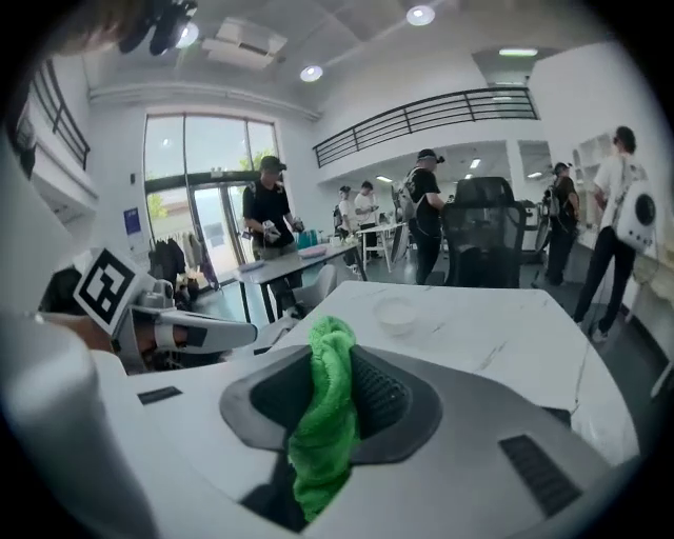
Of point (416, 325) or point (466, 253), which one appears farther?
point (466, 253)

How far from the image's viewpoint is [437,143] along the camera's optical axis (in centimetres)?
259.5

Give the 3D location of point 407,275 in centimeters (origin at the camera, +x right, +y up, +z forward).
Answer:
(120.5, -13.0, 255.8)

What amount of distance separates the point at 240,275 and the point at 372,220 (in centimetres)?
275.4

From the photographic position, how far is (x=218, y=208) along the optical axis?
3165mm

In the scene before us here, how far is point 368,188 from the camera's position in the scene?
2942 millimetres

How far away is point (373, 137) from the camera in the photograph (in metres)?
3.486

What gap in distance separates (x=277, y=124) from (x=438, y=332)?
5921mm

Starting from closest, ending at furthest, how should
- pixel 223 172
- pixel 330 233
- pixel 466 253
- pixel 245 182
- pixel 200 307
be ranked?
1. pixel 466 253
2. pixel 200 307
3. pixel 223 172
4. pixel 245 182
5. pixel 330 233

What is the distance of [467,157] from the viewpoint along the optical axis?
2.898m

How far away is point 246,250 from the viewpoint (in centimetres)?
375.6

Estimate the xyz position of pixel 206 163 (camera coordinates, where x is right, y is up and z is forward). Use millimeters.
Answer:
(-3059, 2471, 2748)

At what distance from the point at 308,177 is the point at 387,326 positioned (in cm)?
538.6

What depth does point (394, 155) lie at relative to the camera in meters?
3.281

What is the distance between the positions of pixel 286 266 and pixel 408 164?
15.054ft

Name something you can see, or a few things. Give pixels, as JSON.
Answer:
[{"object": "cloth", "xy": [330, 410]}]

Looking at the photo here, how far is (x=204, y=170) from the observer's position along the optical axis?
107.87 inches

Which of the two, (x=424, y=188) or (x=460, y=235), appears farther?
(x=424, y=188)
